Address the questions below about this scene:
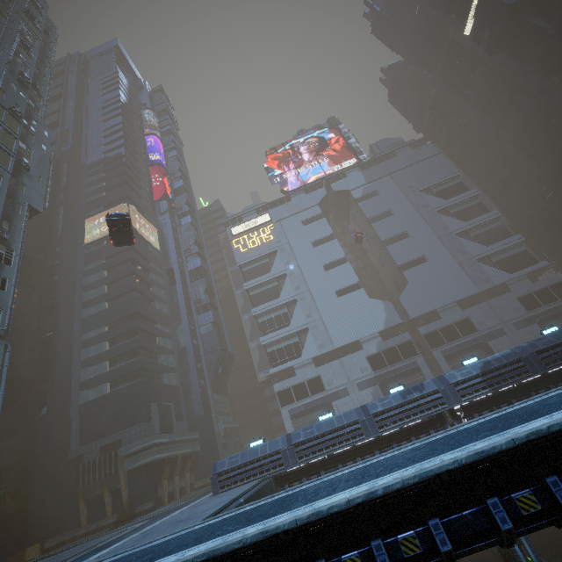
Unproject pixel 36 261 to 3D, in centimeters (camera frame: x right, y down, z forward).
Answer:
(-3593, -290, 4128)

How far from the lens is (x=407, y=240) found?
2099 inches

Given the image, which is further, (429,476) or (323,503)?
(323,503)

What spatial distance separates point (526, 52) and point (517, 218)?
26.7 m

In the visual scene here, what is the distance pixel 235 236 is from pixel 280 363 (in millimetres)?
29584

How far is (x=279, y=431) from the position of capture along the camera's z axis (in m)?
58.2

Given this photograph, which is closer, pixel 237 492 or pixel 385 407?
pixel 237 492

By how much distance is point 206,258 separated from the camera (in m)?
60.8

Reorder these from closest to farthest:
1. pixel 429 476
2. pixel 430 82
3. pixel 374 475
pixel 429 476
pixel 374 475
pixel 430 82

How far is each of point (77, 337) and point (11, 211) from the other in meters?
18.8

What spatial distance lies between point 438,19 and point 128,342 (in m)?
83.9

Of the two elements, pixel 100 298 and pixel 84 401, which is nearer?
pixel 84 401

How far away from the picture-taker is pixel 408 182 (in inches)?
2324

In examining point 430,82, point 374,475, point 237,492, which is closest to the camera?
point 374,475

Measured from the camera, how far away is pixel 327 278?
53.5 m

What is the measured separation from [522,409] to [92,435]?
40510mm

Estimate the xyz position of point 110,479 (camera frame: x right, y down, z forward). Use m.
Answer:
(-17.84, 20.68, 29.34)

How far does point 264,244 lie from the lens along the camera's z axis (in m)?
60.2

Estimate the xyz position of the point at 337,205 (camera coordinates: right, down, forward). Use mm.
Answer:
(13467, -17851, 66812)

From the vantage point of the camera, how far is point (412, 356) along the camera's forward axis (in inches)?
1747

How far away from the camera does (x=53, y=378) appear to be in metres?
33.8

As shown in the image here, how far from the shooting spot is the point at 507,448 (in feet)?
20.9

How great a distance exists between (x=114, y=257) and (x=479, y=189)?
232 ft
